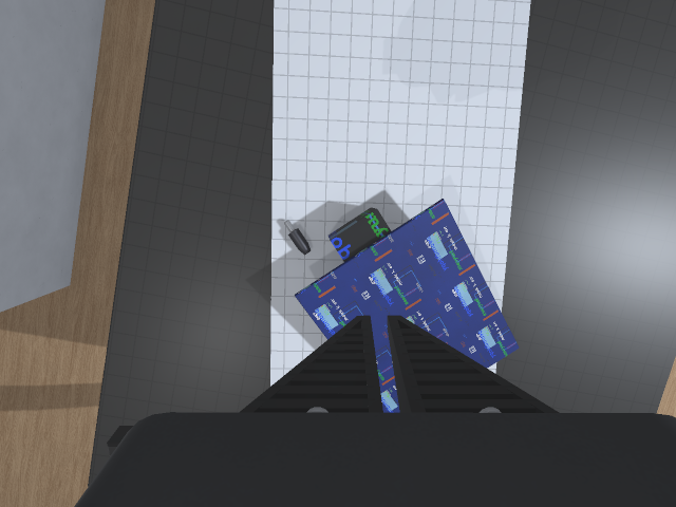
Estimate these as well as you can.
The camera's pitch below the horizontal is 81°.
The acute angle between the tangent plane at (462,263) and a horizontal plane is 13°.
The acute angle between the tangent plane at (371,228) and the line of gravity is 90°.
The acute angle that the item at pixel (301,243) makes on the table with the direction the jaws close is 57°.
